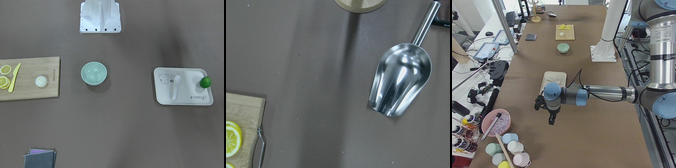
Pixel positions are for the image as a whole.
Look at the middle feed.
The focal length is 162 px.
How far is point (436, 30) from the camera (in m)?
0.357
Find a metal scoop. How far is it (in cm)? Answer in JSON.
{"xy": [400, 79], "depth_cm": 32.2}
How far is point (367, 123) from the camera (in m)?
0.342
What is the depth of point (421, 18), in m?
0.363
